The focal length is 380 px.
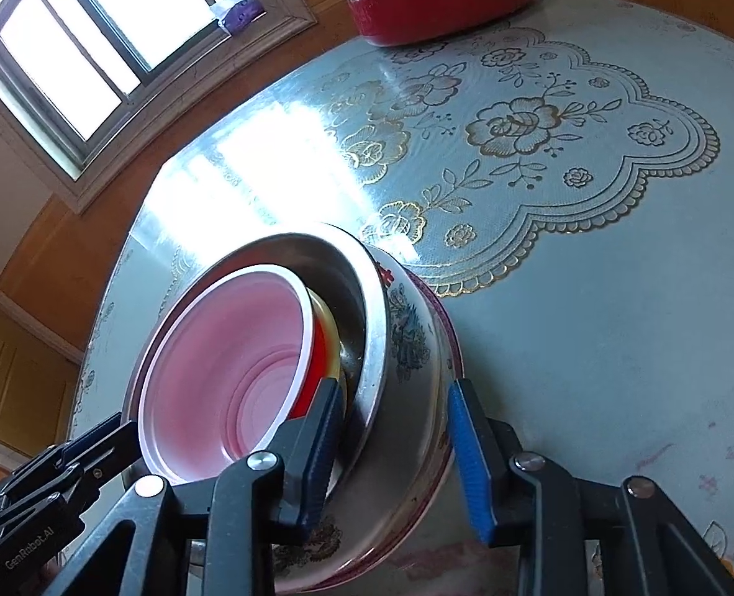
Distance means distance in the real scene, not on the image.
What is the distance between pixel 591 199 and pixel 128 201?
1845 mm

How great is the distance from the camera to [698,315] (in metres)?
0.140

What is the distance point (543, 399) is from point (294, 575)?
13.6 centimetres

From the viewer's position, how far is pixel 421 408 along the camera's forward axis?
130 mm

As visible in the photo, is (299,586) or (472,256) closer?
(299,586)

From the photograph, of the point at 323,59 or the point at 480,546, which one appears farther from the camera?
the point at 323,59

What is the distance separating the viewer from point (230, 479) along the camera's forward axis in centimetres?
7.2

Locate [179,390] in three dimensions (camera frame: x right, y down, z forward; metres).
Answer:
(-0.105, 0.051, 0.190)

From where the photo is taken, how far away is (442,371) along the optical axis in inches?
5.47

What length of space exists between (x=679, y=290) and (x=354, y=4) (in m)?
0.605

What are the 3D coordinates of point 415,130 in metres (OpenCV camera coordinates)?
(0.046, -0.167, 0.351)

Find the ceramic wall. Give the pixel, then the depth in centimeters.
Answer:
(412, 344), 14.2 centimeters

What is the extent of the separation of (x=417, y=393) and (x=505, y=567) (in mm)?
96

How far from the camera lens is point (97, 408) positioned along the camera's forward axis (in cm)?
36.9

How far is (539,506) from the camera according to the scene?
2.38 inches

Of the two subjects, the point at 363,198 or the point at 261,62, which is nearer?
the point at 363,198

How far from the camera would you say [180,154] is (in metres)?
0.800

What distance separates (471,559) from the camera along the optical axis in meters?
0.140
